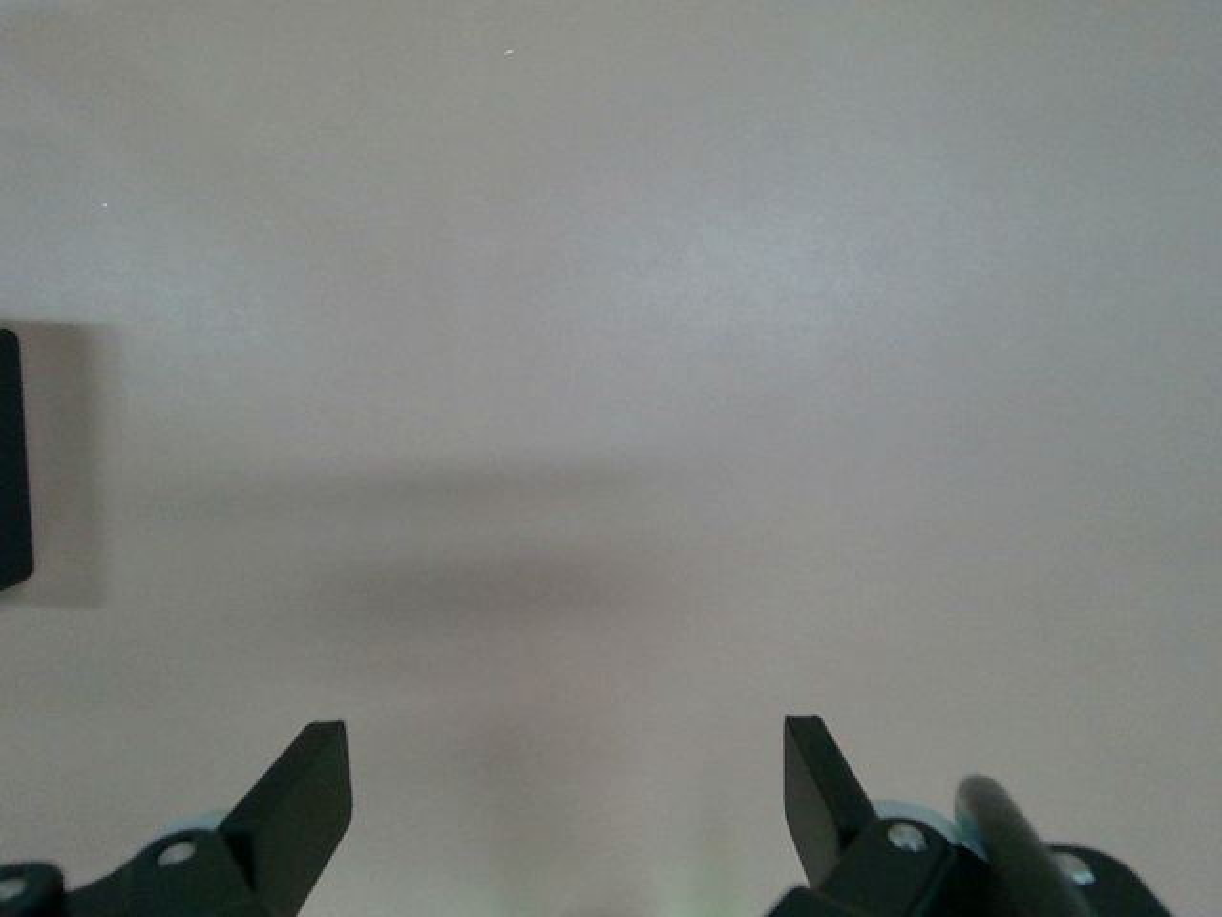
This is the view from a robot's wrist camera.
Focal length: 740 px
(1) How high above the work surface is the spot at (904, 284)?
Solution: 0.0 centimeters
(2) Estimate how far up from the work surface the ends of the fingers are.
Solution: 45.6 centimeters
